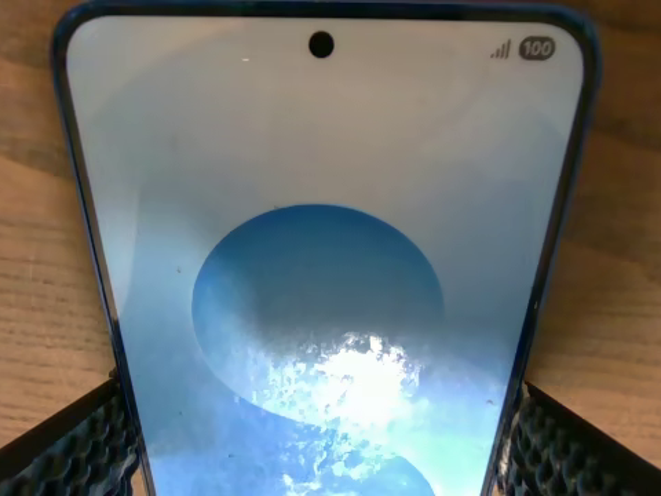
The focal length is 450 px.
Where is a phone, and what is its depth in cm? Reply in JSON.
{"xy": [325, 145], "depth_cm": 6.4}
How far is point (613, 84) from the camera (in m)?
0.067
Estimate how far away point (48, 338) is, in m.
0.091
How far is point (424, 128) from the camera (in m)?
0.063
